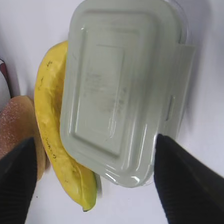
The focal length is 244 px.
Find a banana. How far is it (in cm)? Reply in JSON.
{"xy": [54, 126], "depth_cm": 27.5}
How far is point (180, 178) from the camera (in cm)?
8.9
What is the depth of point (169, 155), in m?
0.097
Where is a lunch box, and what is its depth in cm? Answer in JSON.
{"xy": [121, 86], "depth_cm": 17.7}
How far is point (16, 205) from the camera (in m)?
0.092
